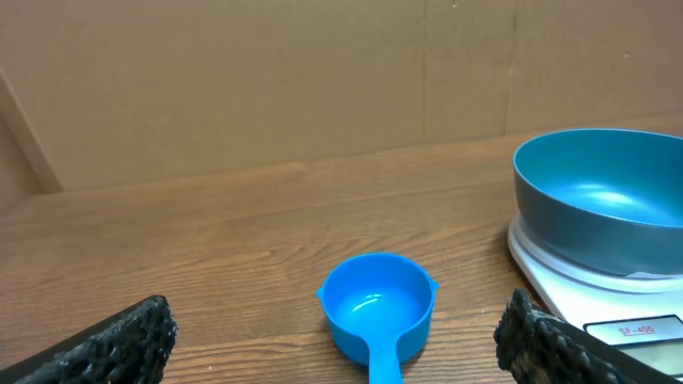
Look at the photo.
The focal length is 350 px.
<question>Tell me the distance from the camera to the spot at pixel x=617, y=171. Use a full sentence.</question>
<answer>From the lens, the spot at pixel x=617, y=171 is about 343 mm away.</answer>
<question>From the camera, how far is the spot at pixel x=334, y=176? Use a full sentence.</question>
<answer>The distance from the camera to the spot at pixel x=334, y=176 comes out to 551 mm.</answer>
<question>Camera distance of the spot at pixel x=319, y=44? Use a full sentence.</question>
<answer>From where the picture was taken, the spot at pixel x=319, y=44 is about 534 mm away.</answer>
